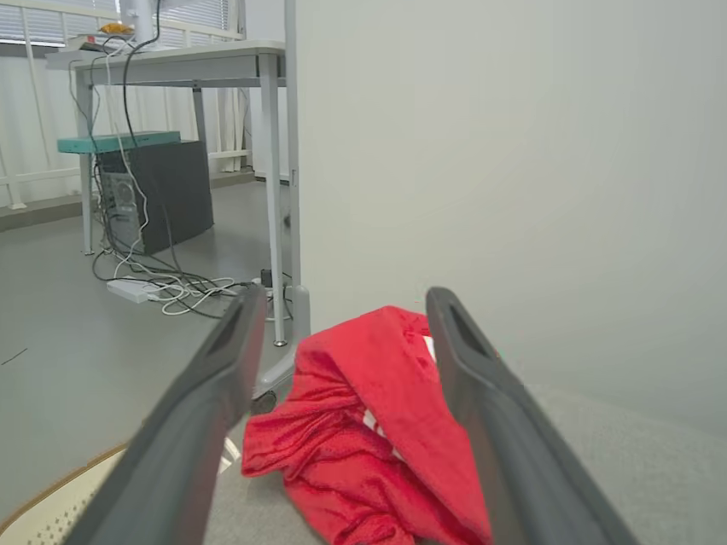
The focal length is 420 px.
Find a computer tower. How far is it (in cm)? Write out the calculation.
Position in the image: (168, 165)
Edge pixels: (101, 203), (210, 192)
Size in the image = √((210 − 101)² + (203 − 192)²) = 110 px
True size ≈ 49.5 cm
Depth = focal length × true size ÷ size in the image = 420 × 49.5 ÷ 110 = 189.0 cm
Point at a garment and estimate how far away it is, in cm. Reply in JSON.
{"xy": [380, 475], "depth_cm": 27.2}
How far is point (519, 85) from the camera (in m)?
0.61
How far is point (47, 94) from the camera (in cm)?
225.1
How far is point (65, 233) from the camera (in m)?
2.20
